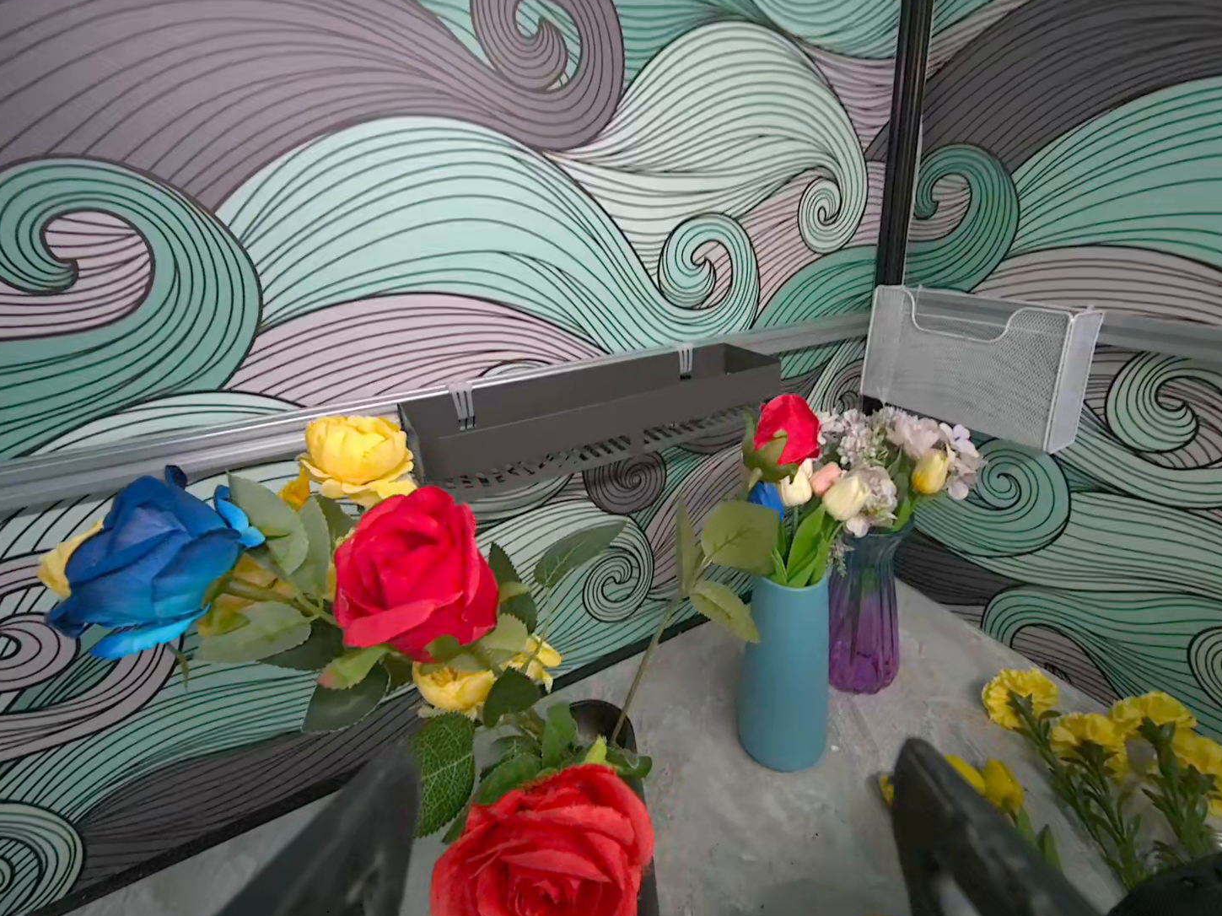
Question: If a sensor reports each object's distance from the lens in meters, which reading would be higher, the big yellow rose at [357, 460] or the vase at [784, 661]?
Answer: the vase

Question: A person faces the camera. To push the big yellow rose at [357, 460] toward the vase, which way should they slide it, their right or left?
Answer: left

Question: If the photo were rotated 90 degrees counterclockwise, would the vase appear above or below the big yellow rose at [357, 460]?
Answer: above

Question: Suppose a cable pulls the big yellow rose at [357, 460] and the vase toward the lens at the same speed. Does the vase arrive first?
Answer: no

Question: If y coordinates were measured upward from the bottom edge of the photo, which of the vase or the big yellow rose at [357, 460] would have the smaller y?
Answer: the vase

